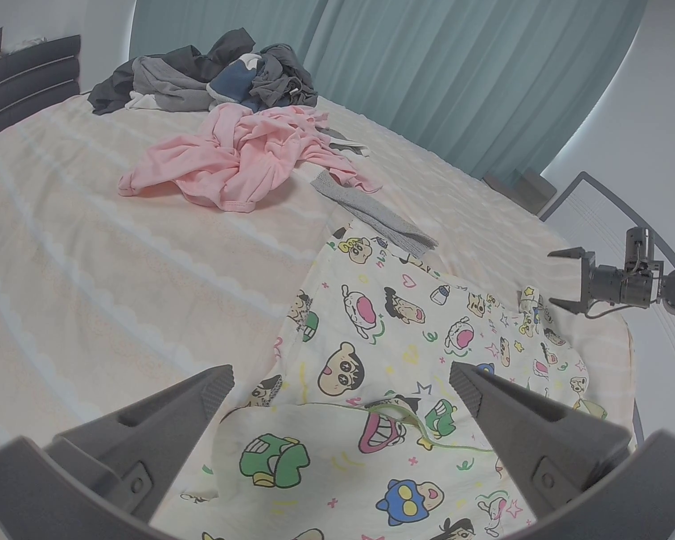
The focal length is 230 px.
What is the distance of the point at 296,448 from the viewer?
122mm

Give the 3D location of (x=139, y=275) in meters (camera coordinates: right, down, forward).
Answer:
(-0.181, 0.008, 0.172)

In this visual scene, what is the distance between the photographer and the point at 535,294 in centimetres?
38.4

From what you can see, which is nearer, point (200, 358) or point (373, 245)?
point (200, 358)

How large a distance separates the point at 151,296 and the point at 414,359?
0.851 ft

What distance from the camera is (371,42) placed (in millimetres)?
901

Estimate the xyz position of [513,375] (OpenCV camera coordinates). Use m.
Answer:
(0.243, 0.151, 0.257)

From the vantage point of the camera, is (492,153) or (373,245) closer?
(373,245)

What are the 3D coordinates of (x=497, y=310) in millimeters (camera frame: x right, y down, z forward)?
(263, 70, 333)

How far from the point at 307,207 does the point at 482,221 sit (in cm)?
58.1

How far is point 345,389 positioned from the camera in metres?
0.185

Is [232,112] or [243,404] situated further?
[232,112]

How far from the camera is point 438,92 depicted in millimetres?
1025

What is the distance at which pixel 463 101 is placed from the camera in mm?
1024

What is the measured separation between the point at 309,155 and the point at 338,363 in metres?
0.345

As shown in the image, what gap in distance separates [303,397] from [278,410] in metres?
0.031

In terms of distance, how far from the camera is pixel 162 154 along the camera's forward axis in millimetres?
229

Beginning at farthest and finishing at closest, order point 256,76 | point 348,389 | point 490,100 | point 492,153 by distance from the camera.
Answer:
point 492,153 > point 490,100 > point 256,76 > point 348,389

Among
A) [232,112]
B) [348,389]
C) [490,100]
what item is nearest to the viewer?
[348,389]

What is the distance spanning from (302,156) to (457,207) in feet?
1.573

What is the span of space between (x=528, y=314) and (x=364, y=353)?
368 mm

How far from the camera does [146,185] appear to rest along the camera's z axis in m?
0.211

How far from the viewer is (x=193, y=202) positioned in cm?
24.5
